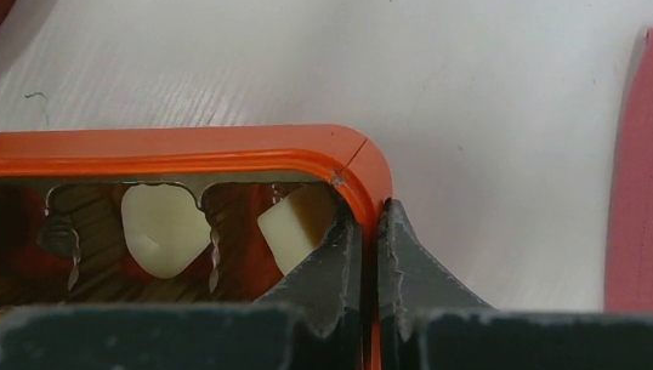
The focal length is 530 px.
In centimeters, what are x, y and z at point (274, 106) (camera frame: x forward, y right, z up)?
(24.7, -2.3, 3.7)

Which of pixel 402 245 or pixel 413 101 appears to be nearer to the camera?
pixel 402 245

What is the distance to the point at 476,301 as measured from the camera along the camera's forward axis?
7.8cm

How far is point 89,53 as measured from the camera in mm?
256

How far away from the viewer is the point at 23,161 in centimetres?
13.9

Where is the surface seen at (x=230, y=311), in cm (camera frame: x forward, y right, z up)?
(3.6, -0.6, -0.8)

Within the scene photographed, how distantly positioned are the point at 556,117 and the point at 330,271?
178 mm

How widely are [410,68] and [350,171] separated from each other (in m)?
0.129

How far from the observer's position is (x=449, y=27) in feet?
0.766

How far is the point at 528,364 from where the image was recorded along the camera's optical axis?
0.032 metres

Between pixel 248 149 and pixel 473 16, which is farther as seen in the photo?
pixel 473 16

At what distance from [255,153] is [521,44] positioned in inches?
6.18

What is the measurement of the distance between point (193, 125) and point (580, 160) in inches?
7.13

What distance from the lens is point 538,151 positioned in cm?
23.2

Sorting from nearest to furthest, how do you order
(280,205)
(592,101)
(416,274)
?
(416,274) < (280,205) < (592,101)

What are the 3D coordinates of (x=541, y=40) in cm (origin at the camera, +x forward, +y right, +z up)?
(22.8, 9.9, 6.6)

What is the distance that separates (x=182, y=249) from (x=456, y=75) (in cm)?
14.1

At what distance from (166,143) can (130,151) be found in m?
0.011

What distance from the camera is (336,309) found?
75 millimetres

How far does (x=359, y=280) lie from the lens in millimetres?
89

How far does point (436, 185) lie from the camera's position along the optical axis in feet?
0.787

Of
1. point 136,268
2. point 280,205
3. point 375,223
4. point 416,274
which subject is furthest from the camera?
point 136,268

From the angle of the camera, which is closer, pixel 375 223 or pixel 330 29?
pixel 375 223
